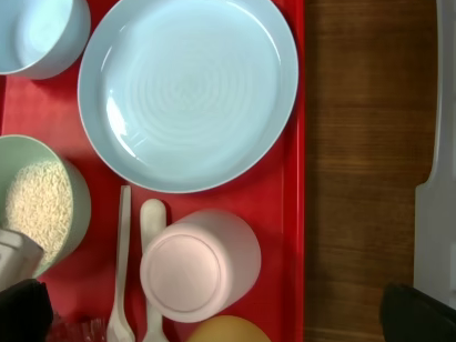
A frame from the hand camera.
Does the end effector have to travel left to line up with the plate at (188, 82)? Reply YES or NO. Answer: YES
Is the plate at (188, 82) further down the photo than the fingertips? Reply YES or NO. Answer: NO
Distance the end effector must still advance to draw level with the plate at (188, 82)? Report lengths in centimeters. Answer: 23.9 centimeters
